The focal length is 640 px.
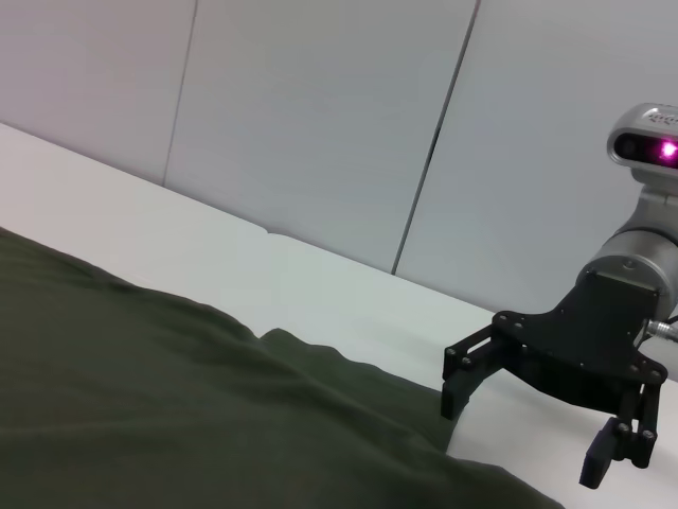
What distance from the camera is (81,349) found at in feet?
1.536

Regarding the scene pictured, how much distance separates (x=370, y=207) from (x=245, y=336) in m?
0.371

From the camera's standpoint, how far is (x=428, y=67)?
0.794m

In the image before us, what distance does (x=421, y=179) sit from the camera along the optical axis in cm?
82.2

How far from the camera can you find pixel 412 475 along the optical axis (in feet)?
1.357

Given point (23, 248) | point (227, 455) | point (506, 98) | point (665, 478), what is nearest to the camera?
point (227, 455)

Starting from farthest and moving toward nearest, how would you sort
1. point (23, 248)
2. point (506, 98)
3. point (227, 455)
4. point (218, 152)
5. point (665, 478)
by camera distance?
point (218, 152) > point (506, 98) > point (23, 248) > point (665, 478) > point (227, 455)

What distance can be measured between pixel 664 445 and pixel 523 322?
28.2 cm

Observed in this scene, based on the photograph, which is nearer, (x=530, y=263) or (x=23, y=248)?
(x=23, y=248)

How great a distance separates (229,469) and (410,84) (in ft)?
1.855

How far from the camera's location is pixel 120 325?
1.691 feet

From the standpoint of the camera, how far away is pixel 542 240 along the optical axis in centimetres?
78.0

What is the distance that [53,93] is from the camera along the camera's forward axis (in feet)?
3.355

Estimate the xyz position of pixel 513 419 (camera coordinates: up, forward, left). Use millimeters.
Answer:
(-135, 545, -152)

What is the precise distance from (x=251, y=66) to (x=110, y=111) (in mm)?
252

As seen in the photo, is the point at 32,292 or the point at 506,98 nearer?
the point at 32,292

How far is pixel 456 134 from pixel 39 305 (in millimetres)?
512

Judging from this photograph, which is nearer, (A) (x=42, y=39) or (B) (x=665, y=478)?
(B) (x=665, y=478)

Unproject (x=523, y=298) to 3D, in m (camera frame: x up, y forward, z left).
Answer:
(-0.049, 0.801, -0.237)

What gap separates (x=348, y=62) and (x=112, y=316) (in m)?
0.470

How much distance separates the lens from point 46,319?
0.496m

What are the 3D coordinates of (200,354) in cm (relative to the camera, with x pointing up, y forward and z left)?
(-7.5, 50.1, 10.2)

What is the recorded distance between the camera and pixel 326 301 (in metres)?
0.696
